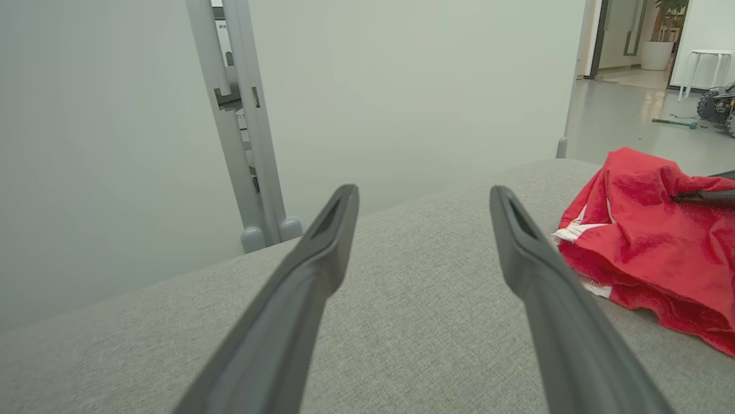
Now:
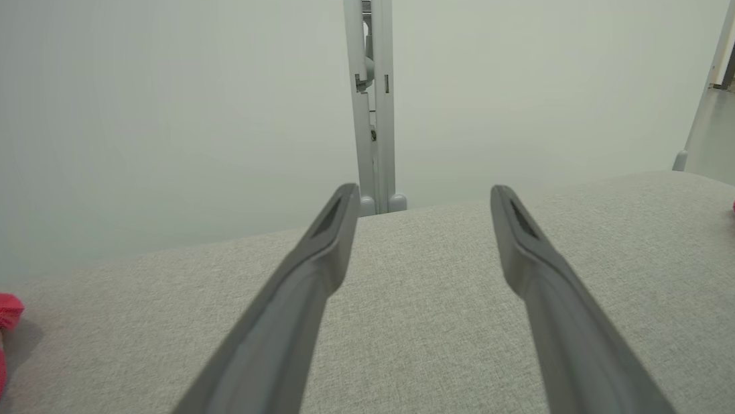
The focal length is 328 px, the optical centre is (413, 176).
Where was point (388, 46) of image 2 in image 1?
[252, 55]
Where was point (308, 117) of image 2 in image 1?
[161, 144]
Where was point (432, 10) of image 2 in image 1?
[298, 13]
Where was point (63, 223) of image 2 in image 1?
out of view
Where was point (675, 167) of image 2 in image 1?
[558, 154]
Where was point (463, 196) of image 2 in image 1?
[365, 209]
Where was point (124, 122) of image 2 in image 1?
out of view
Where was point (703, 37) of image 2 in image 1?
[566, 34]
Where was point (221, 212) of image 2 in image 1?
[59, 275]
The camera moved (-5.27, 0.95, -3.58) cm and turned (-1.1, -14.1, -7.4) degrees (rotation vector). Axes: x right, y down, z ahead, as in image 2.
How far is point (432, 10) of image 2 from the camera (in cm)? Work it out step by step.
Same point in image 1: (298, 13)
Lens distortion: small
Corrected for the turn = (298, 13) rotated by (1.1, 14.1, 7.4) degrees = (403, 5)
Shift in x = 403 − 432 = -29 px
Pixels from centre = 403 − 413 = -10 px
Depth = (focal length × move right − pixels from centre × move ahead) ÷ shift = (328 × (-5.27) − (-10) × (-3.58)) ÷ (-29) = (-1728.56 − 35.8) ÷ (-29) = -1764.36 ÷ (-29) = 60.8 cm
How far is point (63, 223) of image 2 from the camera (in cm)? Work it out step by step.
Same point in image 1: out of view, so can't triangulate
Estimated depth ≈ 54.9 cm
